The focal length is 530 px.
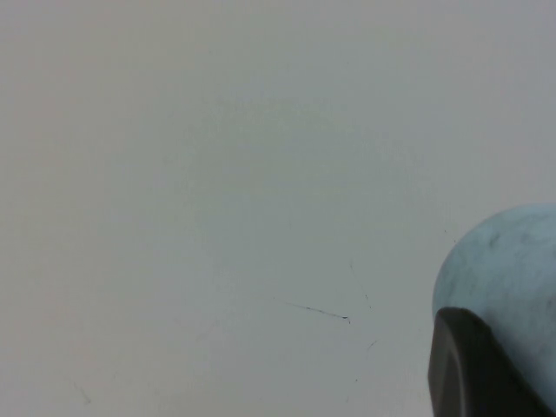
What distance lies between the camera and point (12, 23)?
342 mm

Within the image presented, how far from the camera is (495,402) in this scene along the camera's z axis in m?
0.08

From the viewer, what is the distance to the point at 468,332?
0.325 feet

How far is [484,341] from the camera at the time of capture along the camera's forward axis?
0.10m

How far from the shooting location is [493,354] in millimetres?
90

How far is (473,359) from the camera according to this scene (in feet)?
0.29

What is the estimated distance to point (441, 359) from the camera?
0.361ft
